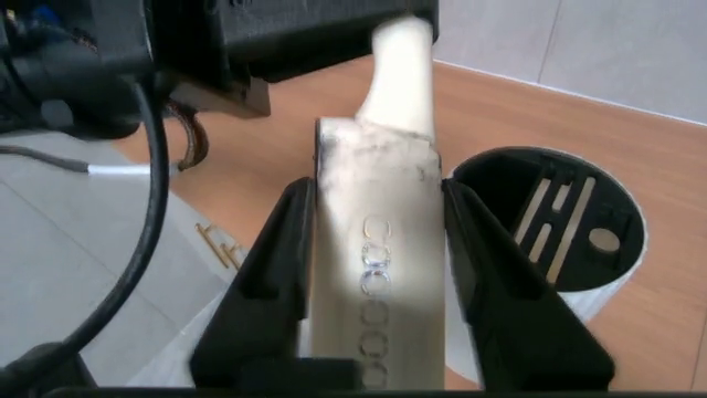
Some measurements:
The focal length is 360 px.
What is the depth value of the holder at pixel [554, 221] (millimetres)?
The holder at pixel [554, 221] sits about 291 millimetres away.
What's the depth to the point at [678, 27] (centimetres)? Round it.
I'd say 54 centimetres.
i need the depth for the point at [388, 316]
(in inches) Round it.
It's about 4 inches away.
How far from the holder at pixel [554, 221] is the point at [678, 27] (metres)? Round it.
0.49 metres or so.
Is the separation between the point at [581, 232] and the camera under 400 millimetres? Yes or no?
yes
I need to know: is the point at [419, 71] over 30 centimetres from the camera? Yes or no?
no
